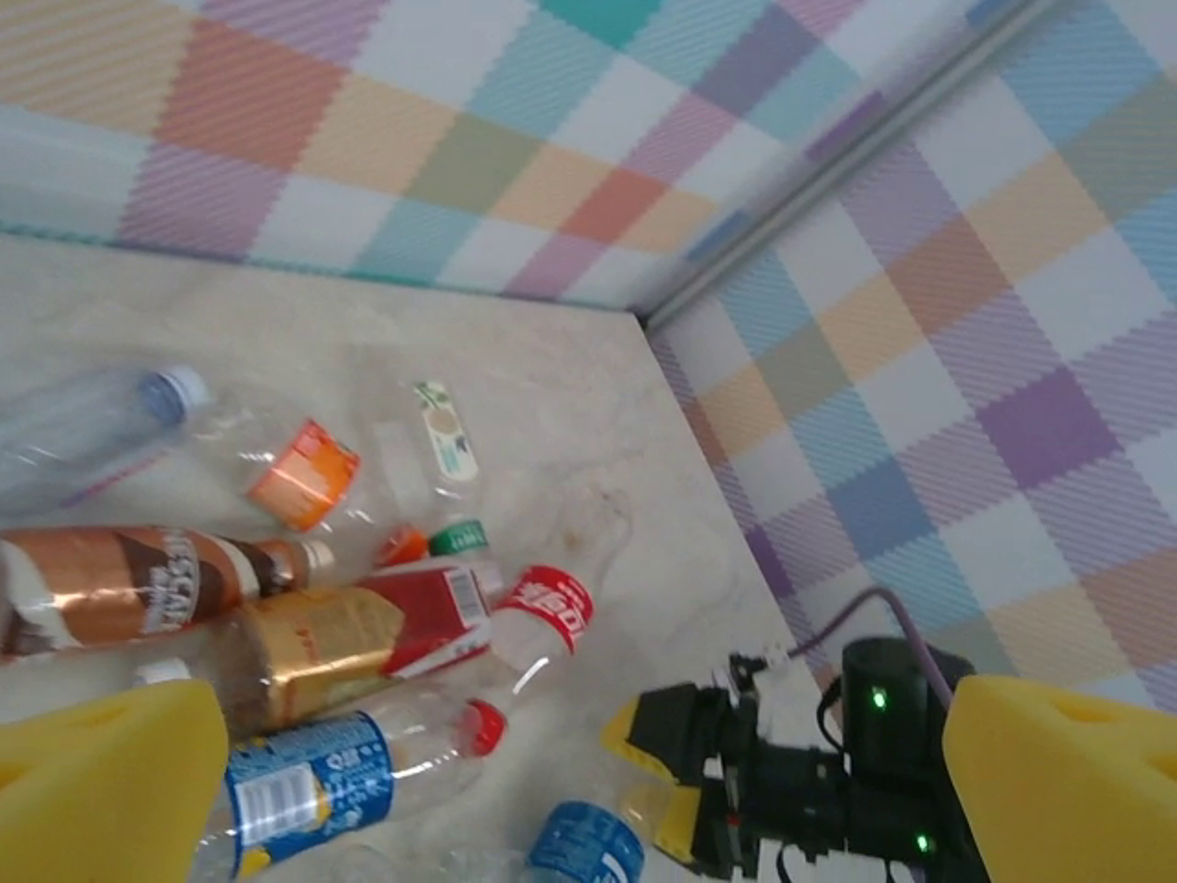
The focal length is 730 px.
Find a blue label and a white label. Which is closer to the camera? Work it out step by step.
Blue label: at (313, 782), depth ≈ 32.8 cm
White label: at (447, 436), depth ≈ 49.1 cm
Comparison: 32.8 < 49.1
Closer to the camera: blue label
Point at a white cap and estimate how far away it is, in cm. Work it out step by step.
Location: (186, 378)
Edges: (173, 364), (201, 407)
Size in the image = sqrt((201 - 173)^2 + (407 - 364)^2) = 51 px
Physical size ≈ 3.0 cm
Distance = focal length * physical size / size in the image = 730 * 3.0 / 51 = 42.9 cm
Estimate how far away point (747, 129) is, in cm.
66.5
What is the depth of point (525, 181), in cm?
60.2
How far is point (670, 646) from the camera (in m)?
0.626
